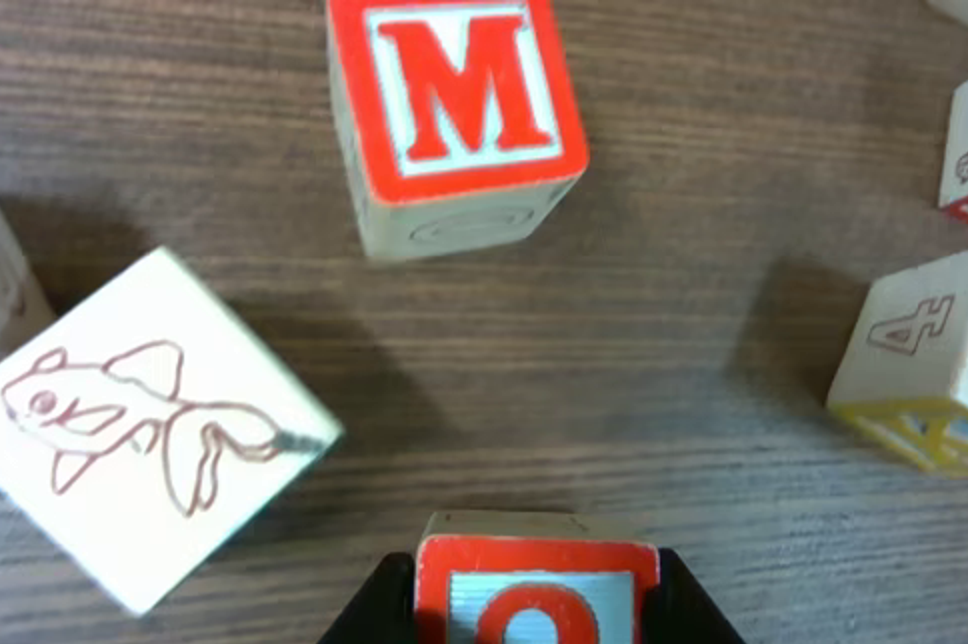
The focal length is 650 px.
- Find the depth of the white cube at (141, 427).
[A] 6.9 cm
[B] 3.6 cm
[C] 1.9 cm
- [A]
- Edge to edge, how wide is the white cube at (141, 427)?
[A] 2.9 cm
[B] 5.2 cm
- [A]
